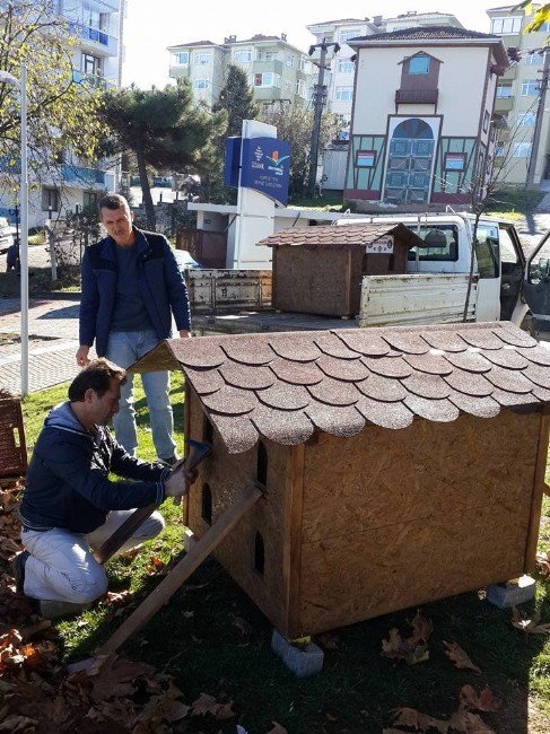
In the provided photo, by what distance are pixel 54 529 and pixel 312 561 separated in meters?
1.30

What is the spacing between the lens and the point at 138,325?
4734 millimetres

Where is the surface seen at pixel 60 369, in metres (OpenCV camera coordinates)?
(-2.94, 0.04, 8.95)

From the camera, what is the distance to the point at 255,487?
293 cm

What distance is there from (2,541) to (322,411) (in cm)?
252

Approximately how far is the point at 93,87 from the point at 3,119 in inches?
102

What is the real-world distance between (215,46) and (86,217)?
50.2 m

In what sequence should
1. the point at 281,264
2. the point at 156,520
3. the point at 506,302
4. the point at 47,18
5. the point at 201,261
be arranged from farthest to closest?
the point at 201,261 → the point at 47,18 → the point at 506,302 → the point at 281,264 → the point at 156,520

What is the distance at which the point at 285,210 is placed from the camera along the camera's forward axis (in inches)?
909

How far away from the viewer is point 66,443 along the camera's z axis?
300cm

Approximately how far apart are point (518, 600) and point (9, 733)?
252 cm

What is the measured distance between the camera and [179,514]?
14.7 feet

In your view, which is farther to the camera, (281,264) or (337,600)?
(281,264)

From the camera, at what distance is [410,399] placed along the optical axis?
2699 millimetres

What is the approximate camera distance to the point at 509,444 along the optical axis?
325 centimetres

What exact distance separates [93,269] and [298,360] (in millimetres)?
2325

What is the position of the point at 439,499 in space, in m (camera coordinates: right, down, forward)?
(0.79, 0.64, 3.12)

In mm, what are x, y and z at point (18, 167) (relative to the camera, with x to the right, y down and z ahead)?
(-5506, -4281, 14008)

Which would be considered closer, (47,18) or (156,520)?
(156,520)

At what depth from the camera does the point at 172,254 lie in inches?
187

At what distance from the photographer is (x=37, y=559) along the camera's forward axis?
3.20 m

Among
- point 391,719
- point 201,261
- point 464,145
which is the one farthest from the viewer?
point 464,145

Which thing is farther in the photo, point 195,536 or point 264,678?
point 195,536
